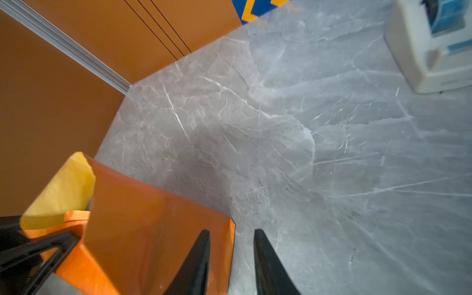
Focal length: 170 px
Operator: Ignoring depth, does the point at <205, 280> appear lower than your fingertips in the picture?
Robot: Yes.
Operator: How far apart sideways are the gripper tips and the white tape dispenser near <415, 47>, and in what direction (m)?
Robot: 0.195 metres right.
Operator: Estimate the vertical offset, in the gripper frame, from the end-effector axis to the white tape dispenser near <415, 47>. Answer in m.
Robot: 0.095 metres up.
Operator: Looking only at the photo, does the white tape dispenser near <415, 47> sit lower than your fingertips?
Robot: No.
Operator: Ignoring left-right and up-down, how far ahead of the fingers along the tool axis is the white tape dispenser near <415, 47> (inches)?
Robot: 5.4 inches.
